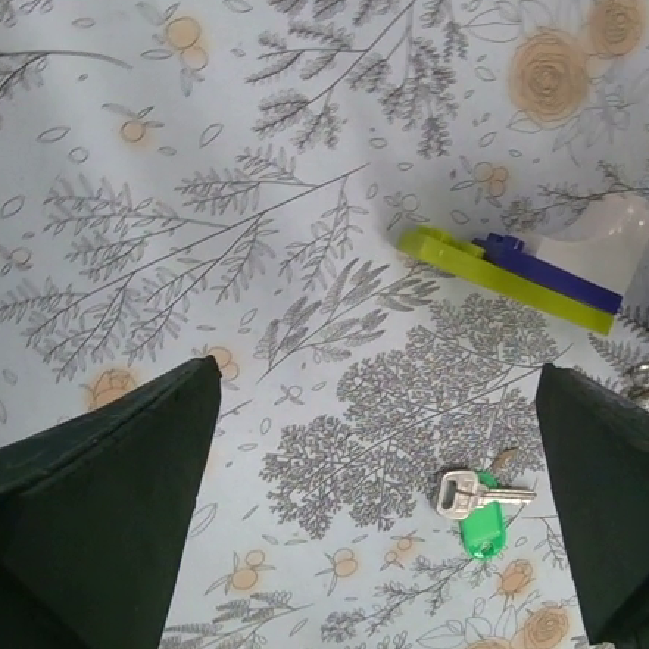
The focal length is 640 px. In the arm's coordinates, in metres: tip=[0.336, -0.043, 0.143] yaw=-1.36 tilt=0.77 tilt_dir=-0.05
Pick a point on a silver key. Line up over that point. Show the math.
Silver key: at (465, 493)
Where the gripper would land: (304, 304)
Error right in the picture ≈ 0.077 m
Error up in the picture ≈ -0.095 m
Picture right, in the arm's axes = (cos(yaw), sin(yaw)) = (cos(-1.36), sin(-1.36)) = (0.209, -0.978)
Picture up, in the arm's axes = (-sin(yaw), cos(yaw)) = (0.978, 0.209)
Move = error right × picture right + error up × picture up = 0.077 × (0.209, -0.978) + (-0.095) × (0.978, 0.209) = (-0.077, -0.095) m
Goal = tip + move = (0.336, -0.043) + (-0.077, -0.095) = (0.259, -0.138) m
Length of the move = √((-0.077)² + (-0.095)²) = 0.122 m
Lined up to begin with (within 0.02 m)? 0.122 ≥ 0.02, so no
